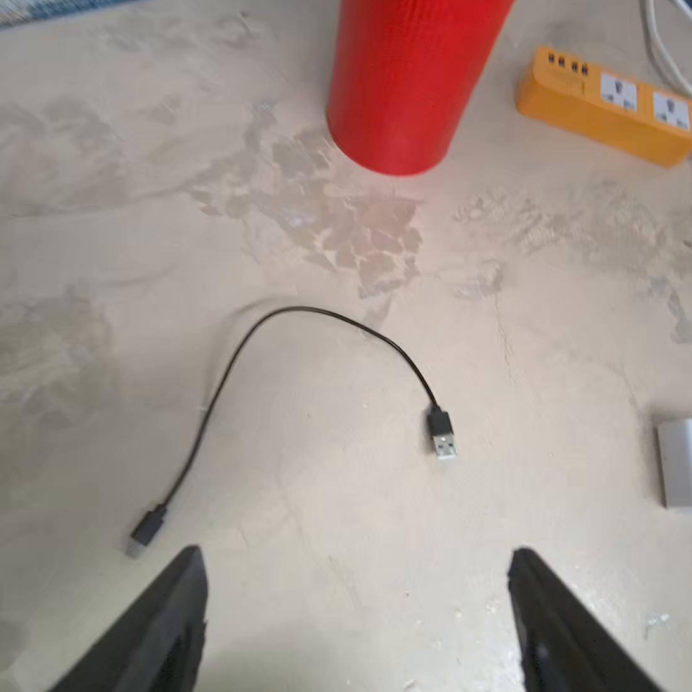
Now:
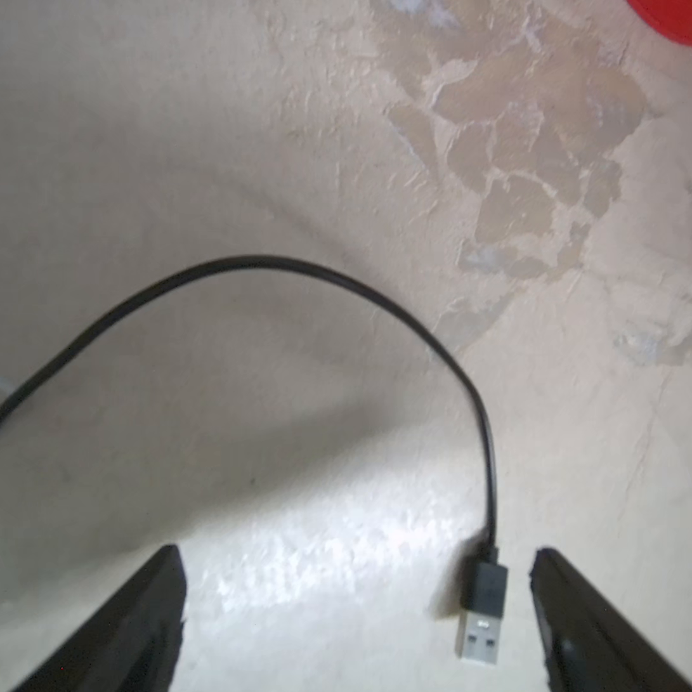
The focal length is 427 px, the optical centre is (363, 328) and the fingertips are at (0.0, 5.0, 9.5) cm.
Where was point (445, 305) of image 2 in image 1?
[362, 314]
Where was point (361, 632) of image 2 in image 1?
[389, 471]
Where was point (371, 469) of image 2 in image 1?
[360, 394]
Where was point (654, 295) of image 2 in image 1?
[465, 268]
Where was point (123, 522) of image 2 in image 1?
[263, 451]
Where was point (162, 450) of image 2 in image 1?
[267, 416]
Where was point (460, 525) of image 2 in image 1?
[417, 405]
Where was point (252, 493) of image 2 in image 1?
[310, 421]
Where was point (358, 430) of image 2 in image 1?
[346, 379]
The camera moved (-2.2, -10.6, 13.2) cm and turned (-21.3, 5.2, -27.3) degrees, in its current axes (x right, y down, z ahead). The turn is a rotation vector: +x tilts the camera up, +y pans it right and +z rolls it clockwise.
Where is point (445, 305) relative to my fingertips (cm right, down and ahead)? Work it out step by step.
Match in image 1: (362, 314)
Lens distortion: small
Without the rotation = (362, 314) rotated by (21.3, -5.2, 27.3) degrees = (369, 143)
Shift in y = 143 - 305 = -162 px
Pixels from centre = 143 - 328 = -185 px
Depth = (focal length * move down - pixels from centre * move ahead) / shift = (427 * (-10.6) - (-185) * 13.2) / (-162) = (-4526.2 - (-2442)) / (-162) = -2084.2 / (-162) = 12.9 cm
Right of the camera = (x - centre x) * depth / focal length = (445 - 363) * 12.9 / 427 = 2.5 cm
Down from the camera = (y - centre y) * depth / focal length = (305 - 328) * 12.9 / 427 = -0.7 cm
Offset = (right, down, depth) - fingertips = (2.5, -0.7, 12.9) - (0.0, 5.0, 9.5) = (2.5, -5.7, 3.4) cm
If I closed now, would that point be between the fingertips? no
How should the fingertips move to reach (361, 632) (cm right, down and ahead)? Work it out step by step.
Match in image 1: (389, 471)
Lens distortion: small
Without the rotation = (389, 471) rotated by (21.3, -5.2, 27.3) degrees = (322, 300)
Shift in y = 300 - 632 = -332 px
Pixels from centre = 300 - 328 = -28 px
Depth = (focal length * move down - pixels from centre * move ahead) / shift = (427 * (-10.6) - (-28) * 13.2) / (-332) = (-4526.2 - (-369.6)) / (-332) = -4156.6 / (-332) = 12.5 cm
Right of the camera ~ 0.0 cm
Down from the camera ~ 8.3 cm
Offset = (right, down, depth) - fingertips = (0.0, 8.3, 12.5) - (0.0, 5.0, 9.5) = (0.0, 3.3, 3.0) cm
If I closed now, would that point be between the fingertips? no
